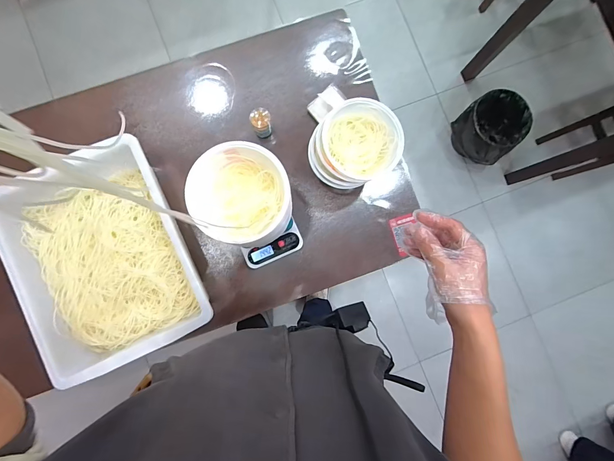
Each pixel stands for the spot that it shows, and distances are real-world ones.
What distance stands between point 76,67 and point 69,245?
121.9 cm

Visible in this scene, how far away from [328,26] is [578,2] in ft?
5.54

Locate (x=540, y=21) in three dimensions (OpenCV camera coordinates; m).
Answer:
(1.262, -1.128, 1.685)

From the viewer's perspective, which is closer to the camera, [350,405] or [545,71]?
[350,405]

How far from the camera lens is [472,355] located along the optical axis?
37.3 centimetres

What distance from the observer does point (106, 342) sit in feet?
2.24

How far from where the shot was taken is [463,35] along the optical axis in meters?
1.61

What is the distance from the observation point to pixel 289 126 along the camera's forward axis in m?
0.79

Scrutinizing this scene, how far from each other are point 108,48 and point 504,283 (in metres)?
2.19

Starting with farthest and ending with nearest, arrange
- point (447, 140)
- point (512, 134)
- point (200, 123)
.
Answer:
point (447, 140), point (512, 134), point (200, 123)

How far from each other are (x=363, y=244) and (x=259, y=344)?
388 mm

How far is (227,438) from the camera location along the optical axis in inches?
11.95

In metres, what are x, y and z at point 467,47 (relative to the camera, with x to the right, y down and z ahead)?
(0.825, -0.939, 1.602)

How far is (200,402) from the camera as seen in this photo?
355mm

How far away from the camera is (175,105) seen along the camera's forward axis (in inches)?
31.27

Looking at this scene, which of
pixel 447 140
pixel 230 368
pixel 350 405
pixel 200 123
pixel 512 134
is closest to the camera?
pixel 350 405

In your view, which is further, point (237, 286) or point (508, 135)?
point (508, 135)

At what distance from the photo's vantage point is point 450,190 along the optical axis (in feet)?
5.01

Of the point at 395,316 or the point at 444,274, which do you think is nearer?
the point at 444,274

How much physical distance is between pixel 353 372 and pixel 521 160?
1.68m

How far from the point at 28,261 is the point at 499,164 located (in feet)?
5.92

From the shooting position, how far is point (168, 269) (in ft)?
2.29

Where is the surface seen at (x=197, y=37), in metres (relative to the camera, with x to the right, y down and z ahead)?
(-0.543, -0.955, 1.541)
